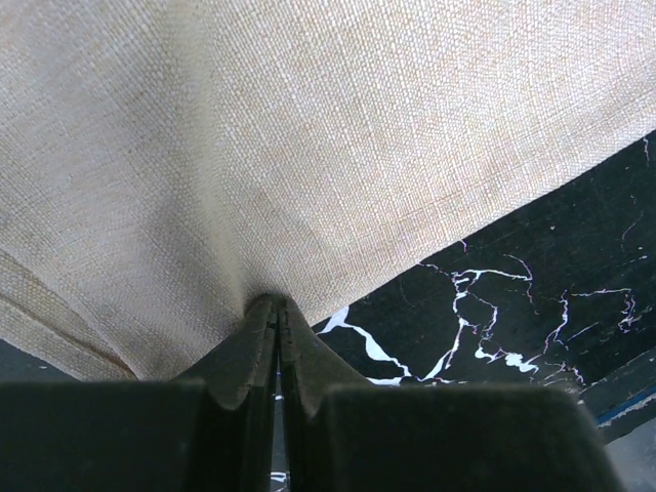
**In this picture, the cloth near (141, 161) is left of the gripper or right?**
Left, as far as I can tell.

